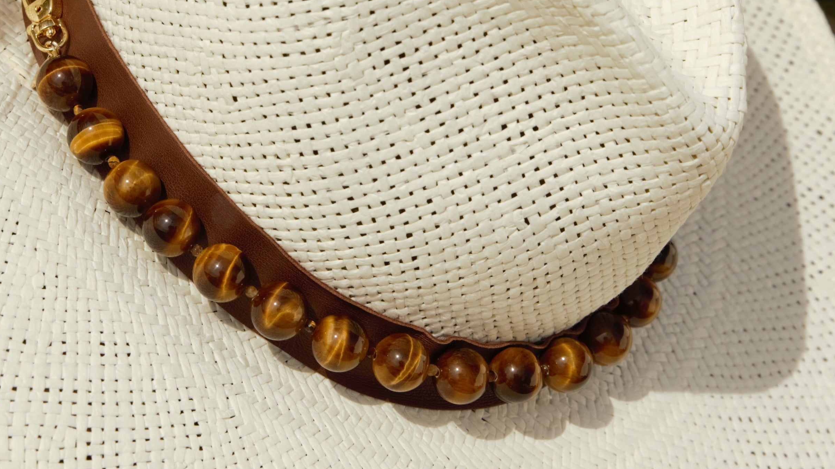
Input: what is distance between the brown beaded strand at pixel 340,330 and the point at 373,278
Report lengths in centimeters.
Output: 1.6 centimeters.
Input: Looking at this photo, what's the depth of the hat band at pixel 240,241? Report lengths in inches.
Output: 15.1 inches.
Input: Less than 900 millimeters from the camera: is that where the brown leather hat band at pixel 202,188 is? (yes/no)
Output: Yes.
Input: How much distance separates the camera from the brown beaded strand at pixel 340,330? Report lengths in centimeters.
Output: 38.5 centimeters.
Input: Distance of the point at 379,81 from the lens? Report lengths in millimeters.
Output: 362 millimeters.
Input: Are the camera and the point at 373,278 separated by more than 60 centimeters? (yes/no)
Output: No.
